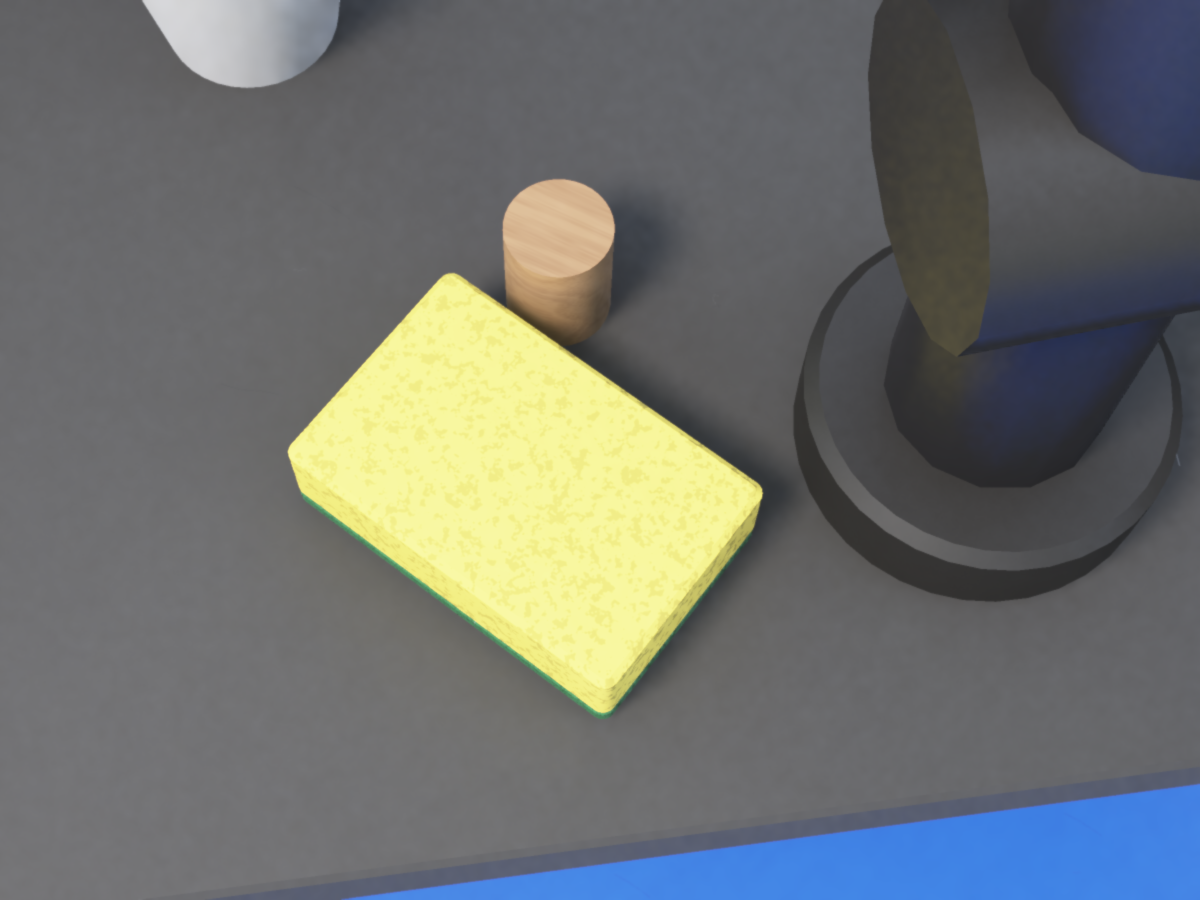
Question: Please tell me whether pixel (539,264) or pixel (1039,342) is farther from the camera.
A. pixel (539,264)
B. pixel (1039,342)
Answer: A

Question: How far is it from the cylinder located at (559,259) over to the sponge located at (526,492)?
A. 69 mm
B. 132 mm
C. 254 mm
D. 487 mm
Answer: A

Question: Estimate the depth separation of the cylinder located at (559,259) relative to pixel (1057,89).
A. 84 mm
B. 41 mm
C. 344 mm
D. 170 mm
Answer: D

Question: Please tell me the depth of the sponge located at (526,492) as seen from the camera.
A. 547 mm
B. 1178 mm
C. 118 mm
D. 254 mm
Answer: A

Question: From this vantage point, how far off is pixel (871,445)?
A. 988 mm
B. 554 mm
C. 310 mm
D. 1764 mm
Answer: B

Question: What's the distance from my viewpoint to pixel (78,146)?
A. 627 mm
B. 339 mm
Answer: A

